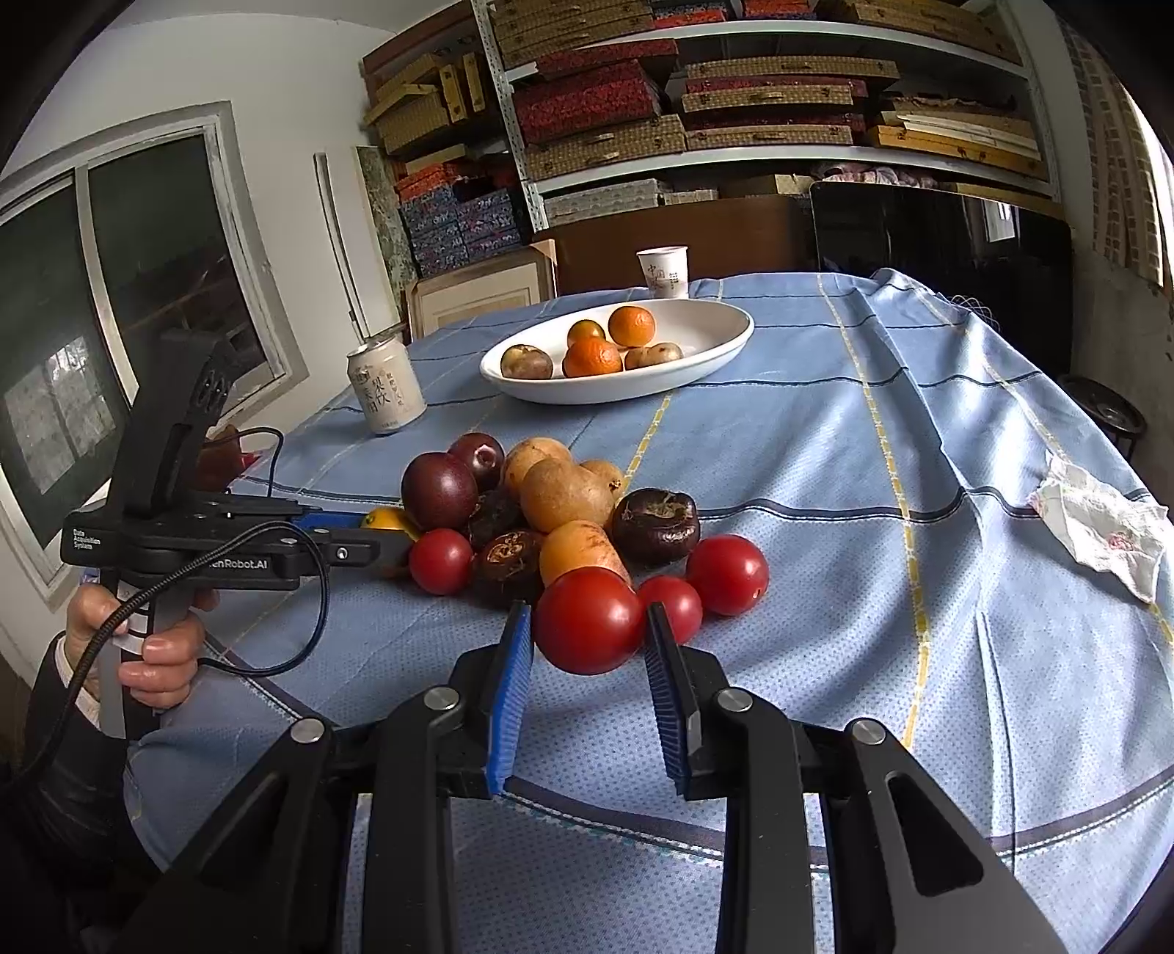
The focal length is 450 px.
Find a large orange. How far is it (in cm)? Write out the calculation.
Pixel: (593, 356)
Edges: (564, 359), (619, 353)
Apparent span = √((619 − 564)² + (359 − 353)²) = 55 px
True span ≈ 4.2 cm
Depth = focal length × true span / apparent span = 450 × 4.2 / 55 = 34.4 cm
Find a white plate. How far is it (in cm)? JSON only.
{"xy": [711, 332], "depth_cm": 42.6}
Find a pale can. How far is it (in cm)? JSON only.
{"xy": [381, 372], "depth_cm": 38.9}
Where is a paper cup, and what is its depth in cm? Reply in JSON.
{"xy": [666, 266], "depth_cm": 56.7}
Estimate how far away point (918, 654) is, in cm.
12.0
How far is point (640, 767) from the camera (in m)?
0.12
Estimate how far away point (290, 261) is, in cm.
115.1
